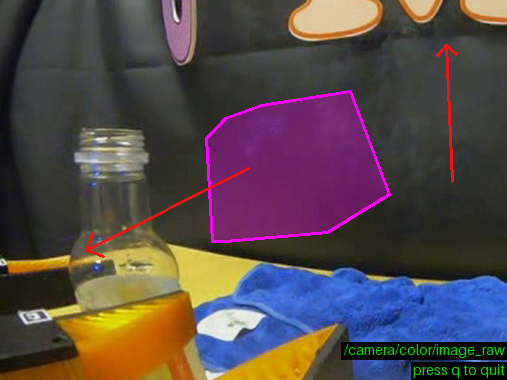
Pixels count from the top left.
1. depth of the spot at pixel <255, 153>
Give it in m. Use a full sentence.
The spot at pixel <255, 153> lies at roughly 0.625m from the camera.
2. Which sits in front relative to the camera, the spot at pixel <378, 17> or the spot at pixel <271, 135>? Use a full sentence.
Of the spot at pixel <378, 17> and the spot at pixel <271, 135>, the one in front from the camera's view is the spot at pixel <378, 17>.
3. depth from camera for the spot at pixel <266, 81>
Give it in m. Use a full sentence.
The spot at pixel <266, 81> has a depth from the camera of 0.584m.
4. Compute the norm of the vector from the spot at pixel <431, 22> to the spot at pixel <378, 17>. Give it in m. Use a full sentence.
From the spot at pixel <431, 22> to the spot at pixel <378, 17> it is 0.070m.
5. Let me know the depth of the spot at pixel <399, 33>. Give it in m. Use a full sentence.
The estimated depth of the spot at pixel <399, 33> from the camera is 0.451m.
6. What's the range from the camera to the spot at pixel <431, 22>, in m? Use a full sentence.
The camera sees the spot at pixel <431, 22> at a depth of 0.423m.
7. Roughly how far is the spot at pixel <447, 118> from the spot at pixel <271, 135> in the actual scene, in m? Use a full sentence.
As the crow flies, the spot at pixel <447, 118> to the spot at pixel <271, 135> is 0.256m.
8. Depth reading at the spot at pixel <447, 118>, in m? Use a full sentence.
The z-distance from the camera to the spot at pixel <447, 118> is 0.438m.
